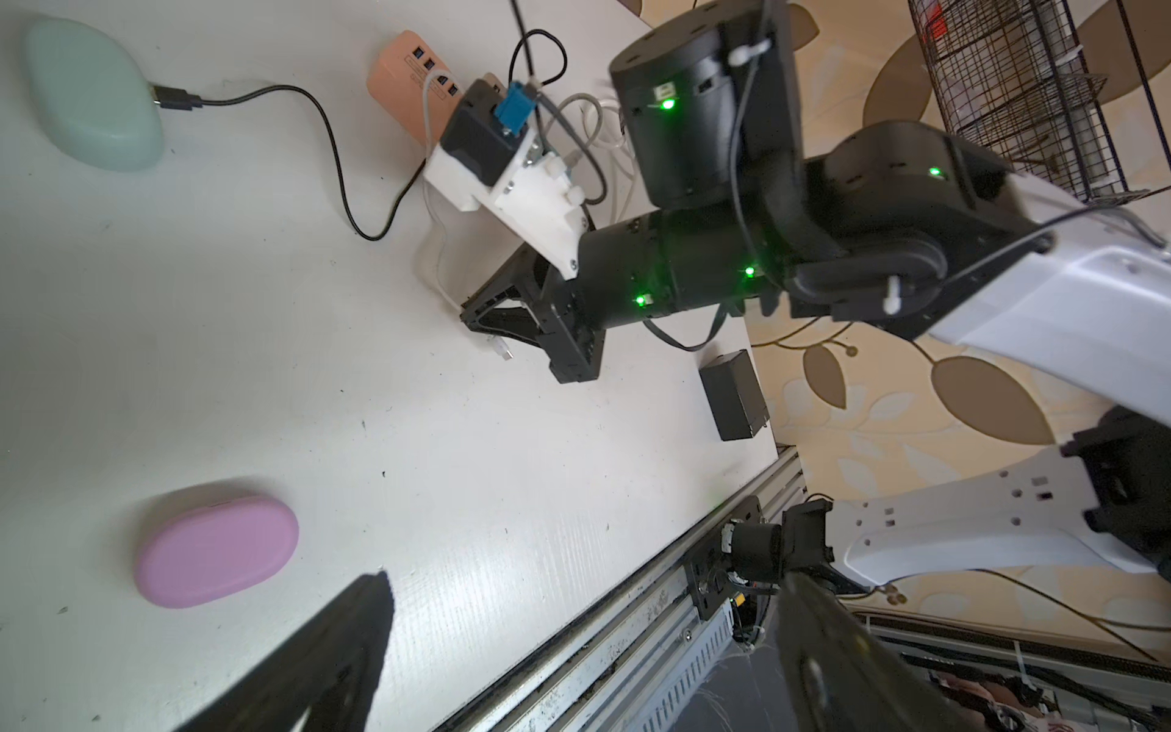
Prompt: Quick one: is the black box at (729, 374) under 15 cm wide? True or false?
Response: true

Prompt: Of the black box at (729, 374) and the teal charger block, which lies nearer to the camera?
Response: The teal charger block.

